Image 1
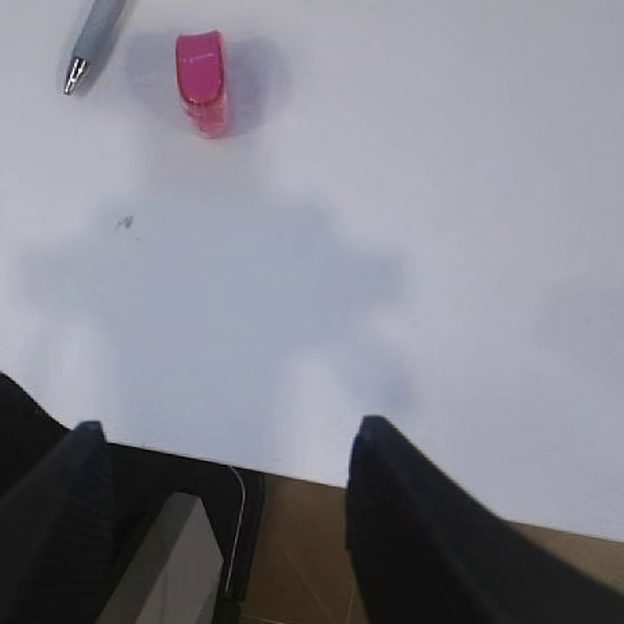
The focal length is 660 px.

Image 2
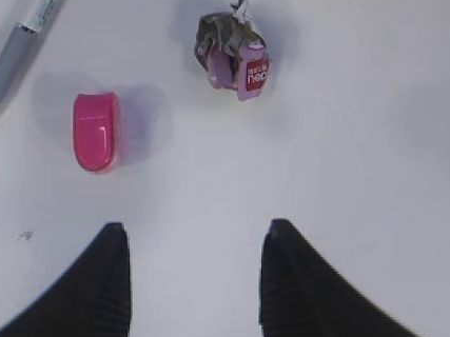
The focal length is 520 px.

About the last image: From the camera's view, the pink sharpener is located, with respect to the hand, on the left.
